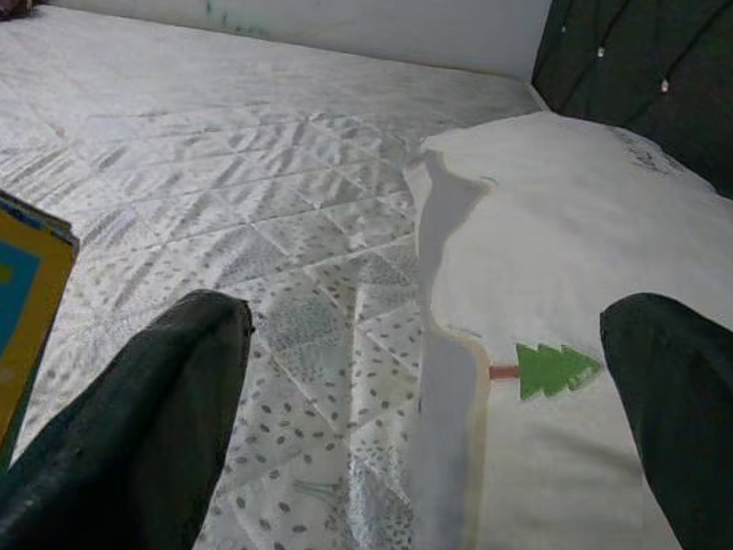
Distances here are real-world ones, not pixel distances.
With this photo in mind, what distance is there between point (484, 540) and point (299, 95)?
936 mm

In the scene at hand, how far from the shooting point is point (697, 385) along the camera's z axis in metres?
0.07

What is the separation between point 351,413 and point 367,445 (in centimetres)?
3.1

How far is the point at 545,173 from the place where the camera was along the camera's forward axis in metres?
0.46

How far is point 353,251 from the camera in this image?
2.045 ft

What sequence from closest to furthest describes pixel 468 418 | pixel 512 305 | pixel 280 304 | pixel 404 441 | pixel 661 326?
pixel 661 326 → pixel 468 418 → pixel 512 305 → pixel 404 441 → pixel 280 304

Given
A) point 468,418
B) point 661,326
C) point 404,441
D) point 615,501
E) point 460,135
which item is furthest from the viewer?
point 460,135

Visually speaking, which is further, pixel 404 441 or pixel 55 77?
pixel 55 77

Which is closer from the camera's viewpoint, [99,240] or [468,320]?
[468,320]

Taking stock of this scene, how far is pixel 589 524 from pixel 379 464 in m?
0.17

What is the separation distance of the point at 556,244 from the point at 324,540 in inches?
9.77

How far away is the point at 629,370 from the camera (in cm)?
9.5

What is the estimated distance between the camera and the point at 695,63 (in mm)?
651

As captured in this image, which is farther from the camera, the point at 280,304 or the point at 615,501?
the point at 280,304

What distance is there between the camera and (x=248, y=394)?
1.407 ft

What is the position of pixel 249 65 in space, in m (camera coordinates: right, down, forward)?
(-0.250, -0.448, 1.175)

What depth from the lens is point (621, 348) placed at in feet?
0.32

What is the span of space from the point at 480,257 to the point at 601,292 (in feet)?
0.31

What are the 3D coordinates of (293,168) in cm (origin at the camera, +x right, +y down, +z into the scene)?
(-10.3, -15.1, 77.7)

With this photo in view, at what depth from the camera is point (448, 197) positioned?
1.659 feet

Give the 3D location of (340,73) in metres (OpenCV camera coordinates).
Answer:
(-0.058, -0.446, 1.210)

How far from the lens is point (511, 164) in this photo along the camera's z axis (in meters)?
0.49

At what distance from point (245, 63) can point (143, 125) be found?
1.416ft
